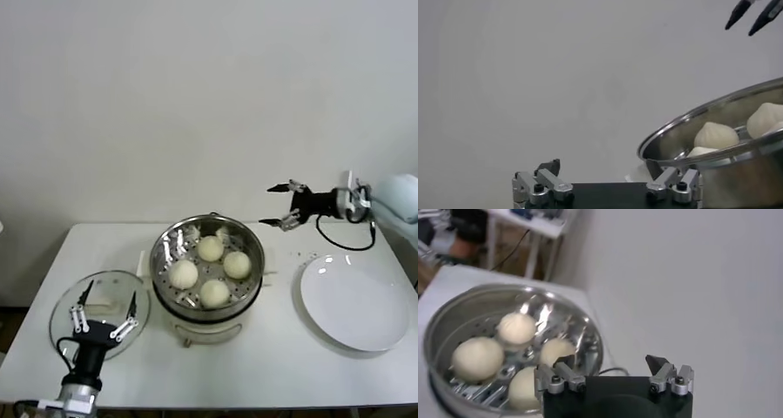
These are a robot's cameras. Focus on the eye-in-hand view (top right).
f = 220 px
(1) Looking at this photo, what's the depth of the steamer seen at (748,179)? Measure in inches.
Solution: Approx. 8.6 in
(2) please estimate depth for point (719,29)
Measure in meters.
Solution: Approx. 0.687 m
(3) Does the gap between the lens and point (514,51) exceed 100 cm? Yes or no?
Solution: No
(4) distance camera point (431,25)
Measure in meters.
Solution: Approx. 0.642 m
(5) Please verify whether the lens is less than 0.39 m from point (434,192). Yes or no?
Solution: No
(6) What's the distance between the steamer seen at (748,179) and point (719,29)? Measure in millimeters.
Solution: Approx. 603 mm
